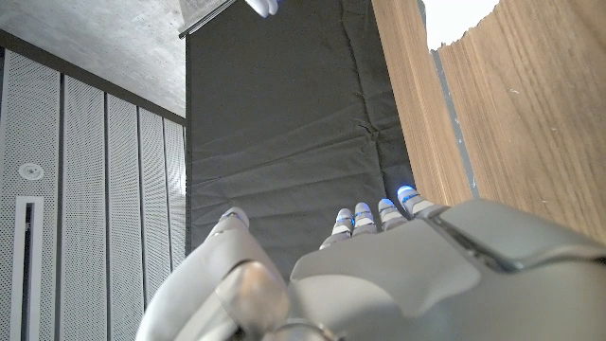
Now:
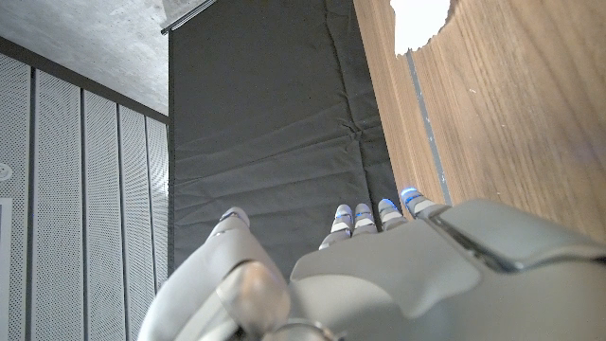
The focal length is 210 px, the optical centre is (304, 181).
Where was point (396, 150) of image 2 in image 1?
[417, 151]
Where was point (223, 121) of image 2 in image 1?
[239, 123]
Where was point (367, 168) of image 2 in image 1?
[385, 169]
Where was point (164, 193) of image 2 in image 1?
[181, 193]
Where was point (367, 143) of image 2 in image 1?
[385, 144]
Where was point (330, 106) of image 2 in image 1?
[346, 106]
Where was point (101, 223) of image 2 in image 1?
[123, 222]
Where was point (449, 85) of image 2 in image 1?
[484, 85]
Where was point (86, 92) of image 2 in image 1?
[109, 96]
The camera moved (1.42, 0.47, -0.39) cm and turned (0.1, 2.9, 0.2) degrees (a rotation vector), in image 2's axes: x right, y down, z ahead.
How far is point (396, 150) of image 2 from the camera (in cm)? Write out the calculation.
In image 1: (417, 151)
Lens distortion: small
Without the rotation = (417, 151) rotated by (-0.1, -2.9, -0.2) degrees = (404, 152)
Disparity in x = 404 - 396 = 8 px, too small to triangulate
Depth by eye ≈ 44.8 cm
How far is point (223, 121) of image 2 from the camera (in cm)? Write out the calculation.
In image 1: (239, 123)
Lens distortion: small
Without the rotation = (239, 123) rotated by (-0.1, -2.9, -0.2) degrees = (227, 123)
Disparity in x = 227 - 223 = 4 px, too small to triangulate
Depth by eye ≈ 83.3 cm
